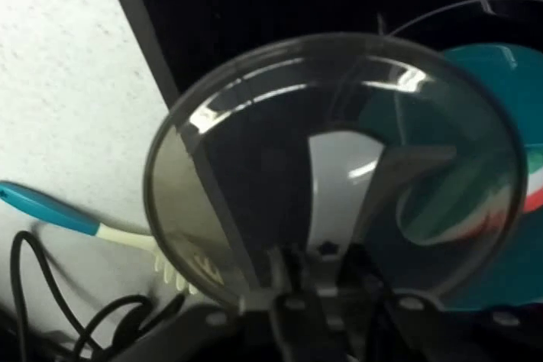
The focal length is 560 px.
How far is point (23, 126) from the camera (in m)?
0.326
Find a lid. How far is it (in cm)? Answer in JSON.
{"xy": [336, 143], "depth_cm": 13.5}
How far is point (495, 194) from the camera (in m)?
0.155
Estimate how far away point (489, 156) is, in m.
0.148
